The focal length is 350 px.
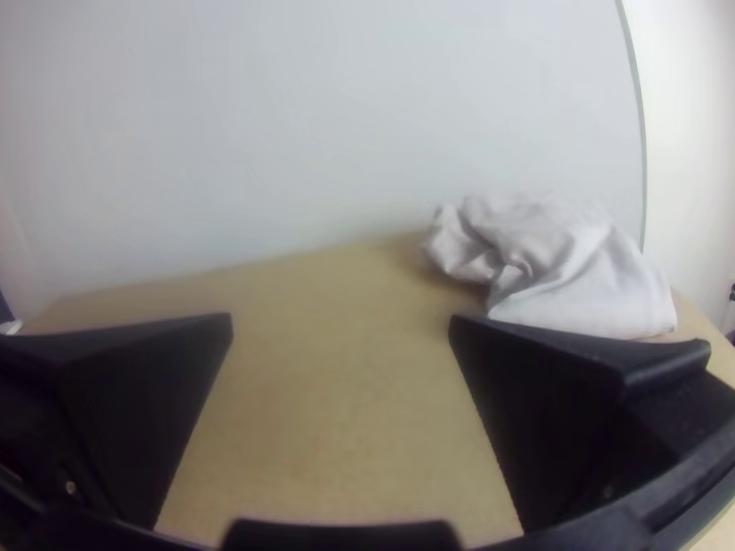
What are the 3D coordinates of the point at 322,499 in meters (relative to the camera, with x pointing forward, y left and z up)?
(0.195, 0.026, -0.148)

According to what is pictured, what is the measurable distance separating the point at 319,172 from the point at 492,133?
1.117ft

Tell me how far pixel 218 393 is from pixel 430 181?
514 mm

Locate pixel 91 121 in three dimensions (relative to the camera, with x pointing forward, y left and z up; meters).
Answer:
(0.606, 0.685, 0.361)

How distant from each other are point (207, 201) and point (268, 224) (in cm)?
14.8

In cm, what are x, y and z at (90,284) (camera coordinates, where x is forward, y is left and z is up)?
(82.6, 83.8, -5.5)

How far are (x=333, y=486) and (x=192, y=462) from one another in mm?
122

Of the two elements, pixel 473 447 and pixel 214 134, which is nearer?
pixel 473 447

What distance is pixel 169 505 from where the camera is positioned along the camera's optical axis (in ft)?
0.628

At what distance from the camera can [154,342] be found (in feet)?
0.216

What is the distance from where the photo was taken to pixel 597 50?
0.483 metres

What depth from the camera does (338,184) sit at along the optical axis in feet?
2.138

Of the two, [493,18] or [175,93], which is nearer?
[493,18]

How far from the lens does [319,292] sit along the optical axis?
456 mm

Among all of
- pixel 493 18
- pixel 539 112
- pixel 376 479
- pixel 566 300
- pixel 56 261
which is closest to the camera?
pixel 376 479

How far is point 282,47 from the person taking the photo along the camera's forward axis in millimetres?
534

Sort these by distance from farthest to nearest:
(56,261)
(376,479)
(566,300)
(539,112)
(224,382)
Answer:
1. (56,261)
2. (539,112)
3. (224,382)
4. (566,300)
5. (376,479)

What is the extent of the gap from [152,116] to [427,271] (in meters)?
0.656

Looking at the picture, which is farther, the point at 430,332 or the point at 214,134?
the point at 214,134

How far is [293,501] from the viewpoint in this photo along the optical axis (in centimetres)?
19.5

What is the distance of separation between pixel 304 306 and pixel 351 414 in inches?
7.71

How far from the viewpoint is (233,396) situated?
0.303m

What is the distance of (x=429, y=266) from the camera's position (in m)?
0.446
